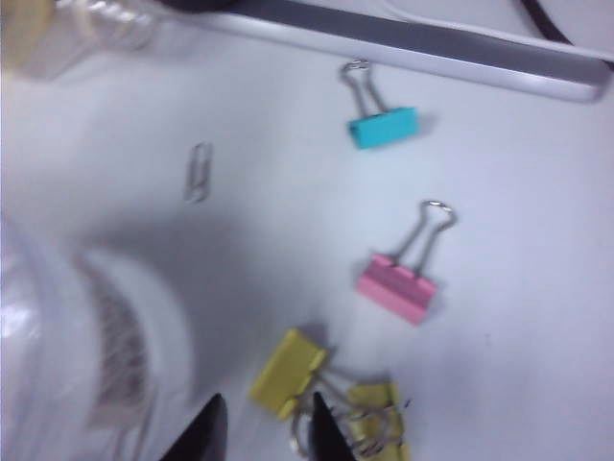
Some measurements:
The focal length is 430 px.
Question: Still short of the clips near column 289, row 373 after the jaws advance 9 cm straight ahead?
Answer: no

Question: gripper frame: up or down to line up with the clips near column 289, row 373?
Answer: down

